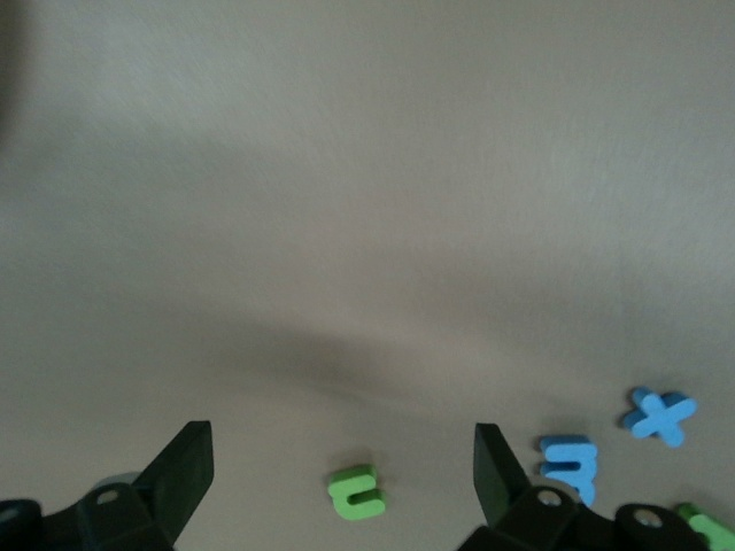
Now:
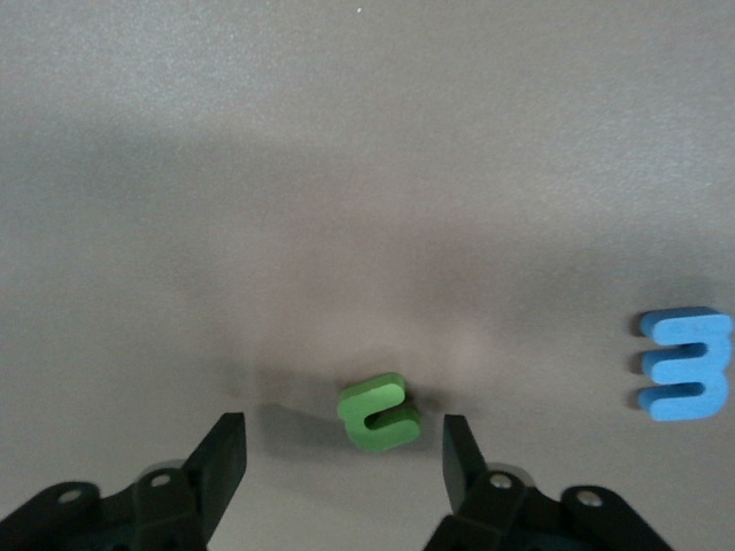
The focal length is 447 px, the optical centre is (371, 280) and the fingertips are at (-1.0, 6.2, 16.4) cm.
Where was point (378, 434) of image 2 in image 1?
[356, 508]
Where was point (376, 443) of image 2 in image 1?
[354, 514]
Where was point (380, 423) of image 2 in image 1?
[358, 501]
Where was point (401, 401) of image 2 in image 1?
[373, 487]
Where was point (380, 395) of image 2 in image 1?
[359, 481]
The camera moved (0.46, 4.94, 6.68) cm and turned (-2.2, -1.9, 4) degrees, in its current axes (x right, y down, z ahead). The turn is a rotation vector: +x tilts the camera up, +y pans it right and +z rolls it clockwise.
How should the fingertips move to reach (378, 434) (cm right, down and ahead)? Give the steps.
Same point in image 1: (356, 508)
Lens distortion: small
Corrected for the turn = (356, 508) rotated by (2.2, 1.9, -4) degrees = (386, 487)
Parallax in y = 487 - 434 = 53 px
Pixels from centre = 487 - 280 = 207 px
Depth = (focal length · move down - pixels from centre · move ahead) / parallax = (447 · 4.94 - 207 · 6.68) / 53 = (2208.18 - 1382.76) / 53 = 825.42 / 53 = 15.6 cm
Right of the camera = (x - centre x) · depth / focal length = (378 - 371) · 15.6 / 447 = 0.2 cm
Down from the camera = (y - centre y) · depth / focal length = (434 - 280) · 15.6 / 447 = 5.4 cm
From the fingertips = (right, down, depth) - fingertips = (0.2, 5.4, 15.6) - (-1.0, 6.2, 16.4) = (1.2, -0.8, -0.8) cm
If I closed now, would that point be between the fingertips? yes
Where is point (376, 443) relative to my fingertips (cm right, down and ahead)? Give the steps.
Same point in image 1: (354, 514)
Lens distortion: small
Corrected for the turn = (354, 514) rotated by (2.2, 1.9, -4) degrees = (384, 493)
Parallax in y = 493 - 443 = 50 px
Pixels from centre = 493 - 280 = 213 px
Depth = (focal length · move down - pixels from centre · move ahead) / parallax = (447 · 4.94 - 213 · 6.68) / 50 = (2208.18 - 1422.84) / 50 = 785.34 / 50 = 15.7 cm
Right of the camera = (x - centre x) · depth / focal length = (376 - 371) · 15.7 / 447 = 0.2 cm
Down from the camera = (y - centre y) · depth / focal length = (443 - 280) · 15.7 / 447 = 5.7 cm
From the fingertips = (right, down, depth) - fingertips = (0.2, 5.7, 15.7) - (-1.0, 6.2, 16.4) = (1.2, -0.5, -0.7) cm
If I closed now, would that point be between the fingertips? yes
